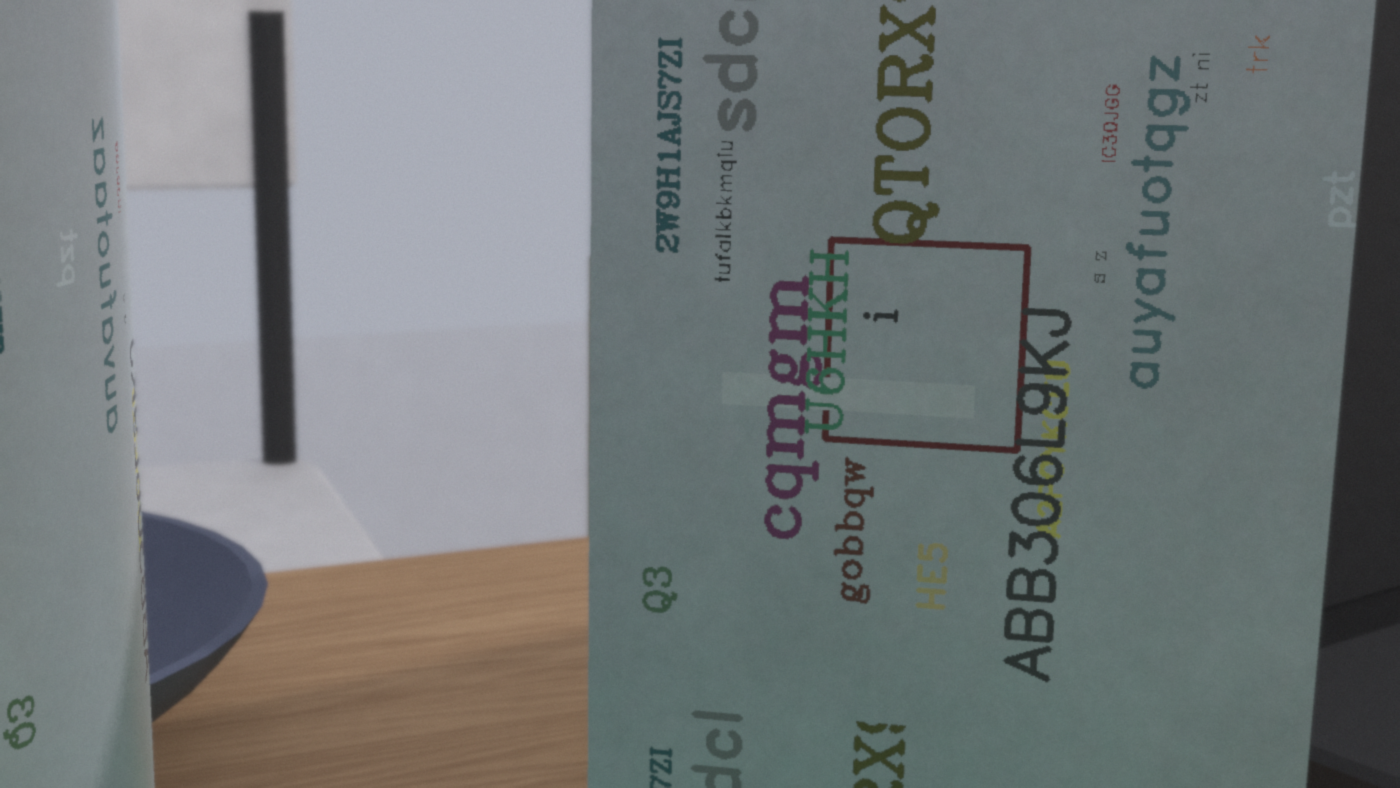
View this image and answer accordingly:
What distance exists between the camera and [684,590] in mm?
251

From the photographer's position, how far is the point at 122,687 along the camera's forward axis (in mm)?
185

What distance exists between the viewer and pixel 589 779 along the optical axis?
259 millimetres

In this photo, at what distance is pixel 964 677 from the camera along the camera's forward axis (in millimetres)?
246

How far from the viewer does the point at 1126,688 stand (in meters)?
0.241

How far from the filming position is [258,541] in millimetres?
1266

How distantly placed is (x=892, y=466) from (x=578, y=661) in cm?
17.9

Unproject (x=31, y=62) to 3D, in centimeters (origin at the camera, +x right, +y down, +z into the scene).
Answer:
(-5.9, -2.9, 16.2)

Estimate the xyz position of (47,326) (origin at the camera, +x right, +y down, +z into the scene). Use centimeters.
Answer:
(-6.0, -0.6, 16.7)

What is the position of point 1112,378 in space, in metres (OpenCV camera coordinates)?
(0.053, -0.002, 0.234)

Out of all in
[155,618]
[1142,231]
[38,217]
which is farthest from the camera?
[155,618]

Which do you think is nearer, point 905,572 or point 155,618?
point 905,572

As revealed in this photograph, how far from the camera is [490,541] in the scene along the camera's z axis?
290.7cm

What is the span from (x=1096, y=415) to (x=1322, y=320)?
0.098 feet

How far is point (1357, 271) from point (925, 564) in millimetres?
193

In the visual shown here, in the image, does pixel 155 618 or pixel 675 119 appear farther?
pixel 155 618

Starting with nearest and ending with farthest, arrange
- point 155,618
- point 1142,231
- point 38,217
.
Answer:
point 38,217
point 1142,231
point 155,618

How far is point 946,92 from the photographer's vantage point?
0.231 meters

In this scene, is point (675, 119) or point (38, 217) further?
point (675, 119)

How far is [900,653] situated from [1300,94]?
8.8cm

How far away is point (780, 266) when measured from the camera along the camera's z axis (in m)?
0.240

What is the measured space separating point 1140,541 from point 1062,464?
1.4 cm

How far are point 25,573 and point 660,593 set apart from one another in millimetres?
102
